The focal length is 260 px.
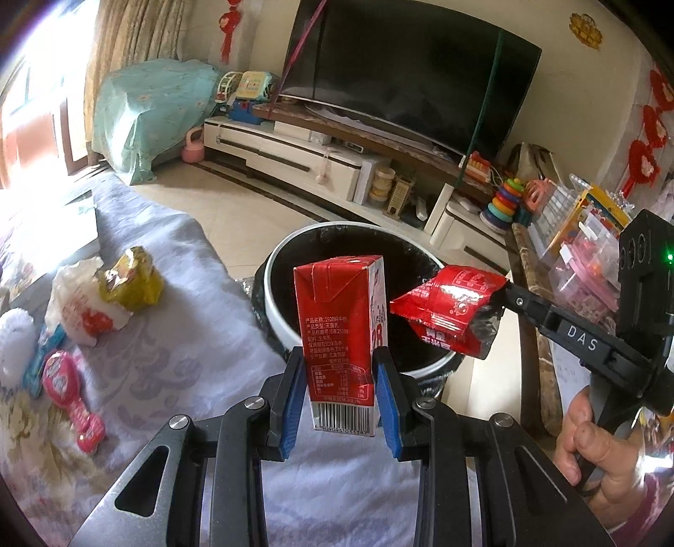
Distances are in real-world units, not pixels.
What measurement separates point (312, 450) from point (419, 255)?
236 mm

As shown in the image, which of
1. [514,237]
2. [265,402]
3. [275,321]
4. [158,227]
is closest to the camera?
[265,402]

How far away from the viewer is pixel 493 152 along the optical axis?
2.915 ft

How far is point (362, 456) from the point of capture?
16.2 cm

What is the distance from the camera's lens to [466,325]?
14.9 centimetres

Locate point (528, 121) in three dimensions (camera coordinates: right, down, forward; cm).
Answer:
(91.6, -80.1, 80.6)

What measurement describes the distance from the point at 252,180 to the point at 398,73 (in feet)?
3.20

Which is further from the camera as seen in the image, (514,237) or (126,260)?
(514,237)

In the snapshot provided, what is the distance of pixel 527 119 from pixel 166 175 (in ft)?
6.76

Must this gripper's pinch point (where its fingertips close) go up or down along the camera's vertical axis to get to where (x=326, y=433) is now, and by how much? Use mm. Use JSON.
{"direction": "down", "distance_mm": 70}

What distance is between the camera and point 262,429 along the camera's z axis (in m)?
0.07

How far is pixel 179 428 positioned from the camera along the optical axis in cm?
6.0

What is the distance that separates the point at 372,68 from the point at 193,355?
4.309 ft

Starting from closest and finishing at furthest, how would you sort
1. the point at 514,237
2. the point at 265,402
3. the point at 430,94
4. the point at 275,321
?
the point at 265,402 < the point at 275,321 < the point at 514,237 < the point at 430,94

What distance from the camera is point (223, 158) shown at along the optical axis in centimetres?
139.8

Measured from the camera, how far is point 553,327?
0.11 metres

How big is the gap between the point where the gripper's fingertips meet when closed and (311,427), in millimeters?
75

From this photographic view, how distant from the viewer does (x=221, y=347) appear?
18.6cm

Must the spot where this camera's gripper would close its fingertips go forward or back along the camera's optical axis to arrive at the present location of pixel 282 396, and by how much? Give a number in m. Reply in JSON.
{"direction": "back", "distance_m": 0.049}

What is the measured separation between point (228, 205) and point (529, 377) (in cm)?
133.8

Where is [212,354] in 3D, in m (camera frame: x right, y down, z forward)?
(-0.097, 0.052, 0.180)

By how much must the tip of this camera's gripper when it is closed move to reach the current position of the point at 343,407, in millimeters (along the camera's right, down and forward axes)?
(3, 22, -18)

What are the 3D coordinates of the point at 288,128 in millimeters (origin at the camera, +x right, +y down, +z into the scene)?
(-252, -794, 1118)

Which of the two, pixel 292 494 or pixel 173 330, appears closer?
pixel 292 494

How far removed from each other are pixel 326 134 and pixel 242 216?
1.790ft

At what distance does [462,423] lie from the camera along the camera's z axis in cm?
6.7
